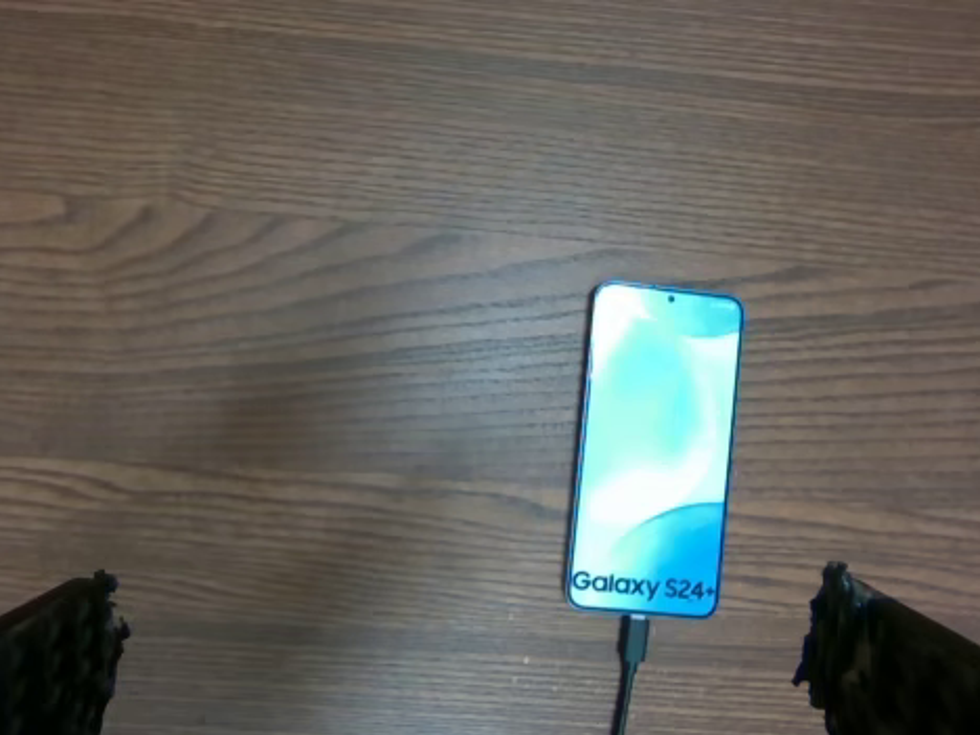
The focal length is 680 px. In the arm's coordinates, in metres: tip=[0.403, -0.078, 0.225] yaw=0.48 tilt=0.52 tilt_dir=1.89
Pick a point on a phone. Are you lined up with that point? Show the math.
Phone: at (664, 333)
Spot straight below the gripper: (392, 474)
Offset right in the picture ≈ 0.129 m
Offset up in the picture ≈ 0.069 m
Picture right, in the arm's axes = (cos(yaw), sin(yaw)) = (cos(0.48), sin(0.48)) = (0.887, 0.462)
Picture up, in the arm's axes = (-sin(yaw), cos(yaw)) = (-0.462, 0.887)
Move = offset right × picture right + offset up × picture up = 0.129 × (0.887, 0.462) + 0.069 × (-0.462, 0.887) = (0.083, 0.121) m
New position = tip + move = (0.403, -0.078) + (0.083, 0.121) = (0.486, 0.043) m
Length of the move = √(0.083² + 0.121²) = 0.147 m
Lined up (within 0.02 m)? 0.147 ≥ 0.02, so no
